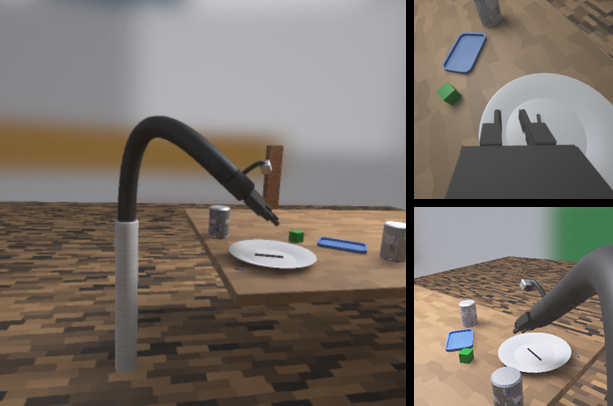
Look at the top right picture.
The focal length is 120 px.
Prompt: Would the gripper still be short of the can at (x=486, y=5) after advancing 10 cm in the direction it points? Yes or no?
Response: yes

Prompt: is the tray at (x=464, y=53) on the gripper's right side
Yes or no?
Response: no

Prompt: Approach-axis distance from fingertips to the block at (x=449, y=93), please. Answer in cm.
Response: The along-axis distance from the fingertips to the block at (x=449, y=93) works out to 12.2 cm.

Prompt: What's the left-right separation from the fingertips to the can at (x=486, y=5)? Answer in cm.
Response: The lateral move that lines the hand up with the can at (x=486, y=5) is 4.4 cm left.

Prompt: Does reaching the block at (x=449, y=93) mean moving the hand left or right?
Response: Measured against the claw, the block at (x=449, y=93) lies left.

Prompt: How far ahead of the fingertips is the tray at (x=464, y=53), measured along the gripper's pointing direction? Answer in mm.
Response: Along the gripper's pointing direction, the tray at (x=464, y=53) lies ahead of the fingertips by 259 mm.

